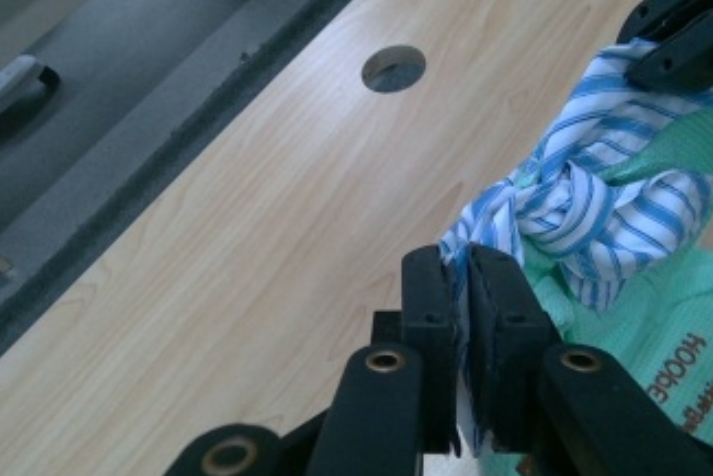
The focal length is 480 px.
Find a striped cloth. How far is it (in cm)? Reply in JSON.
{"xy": [608, 229], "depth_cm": 12.0}
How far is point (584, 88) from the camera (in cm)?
11.6
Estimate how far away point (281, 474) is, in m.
0.058
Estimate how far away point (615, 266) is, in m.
0.122
